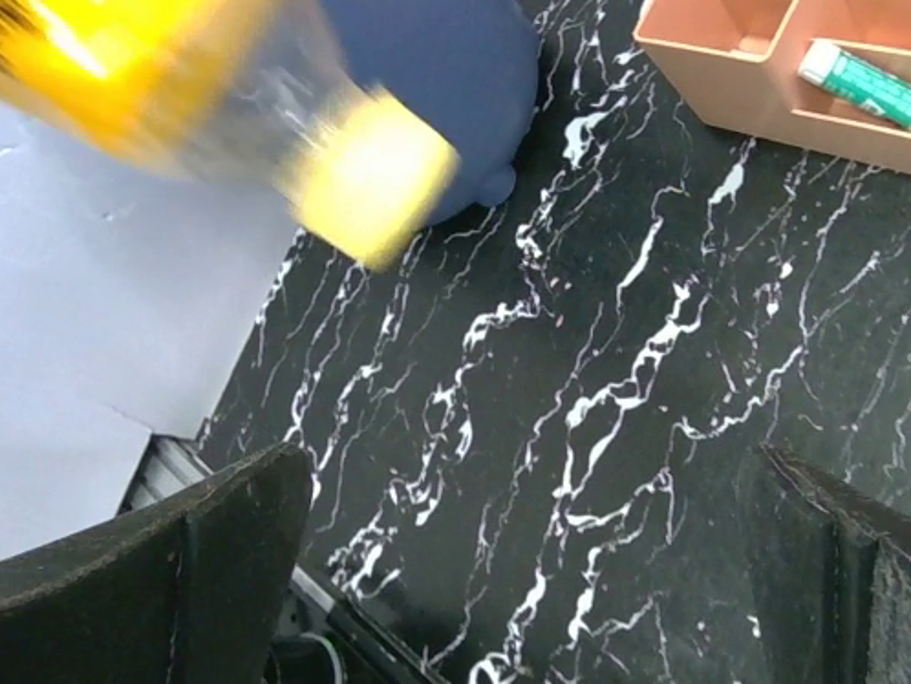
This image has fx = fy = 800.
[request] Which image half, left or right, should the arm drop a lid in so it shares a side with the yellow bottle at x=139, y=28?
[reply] Left
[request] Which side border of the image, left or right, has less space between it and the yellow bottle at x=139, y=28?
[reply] Left
